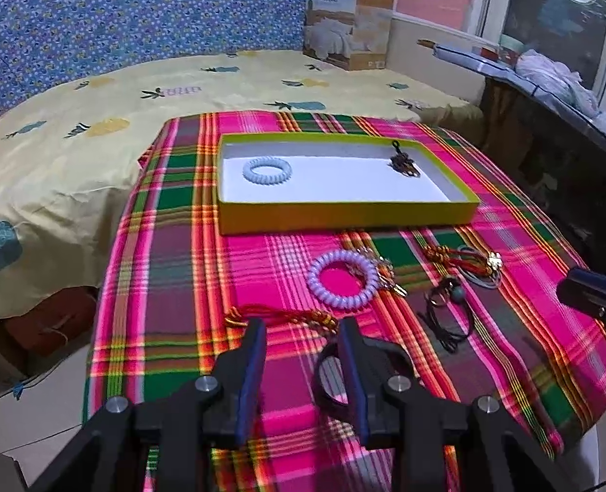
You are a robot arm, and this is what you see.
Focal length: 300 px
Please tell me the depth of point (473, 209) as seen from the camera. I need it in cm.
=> roughly 30.1 cm
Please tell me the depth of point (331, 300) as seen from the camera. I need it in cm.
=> roughly 21.3 cm
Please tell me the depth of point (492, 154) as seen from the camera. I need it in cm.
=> roughly 99.3 cm
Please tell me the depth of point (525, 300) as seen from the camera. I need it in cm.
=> roughly 23.9 cm
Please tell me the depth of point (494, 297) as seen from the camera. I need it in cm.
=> roughly 24.1 cm
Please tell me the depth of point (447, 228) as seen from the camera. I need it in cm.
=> roughly 30.6 cm
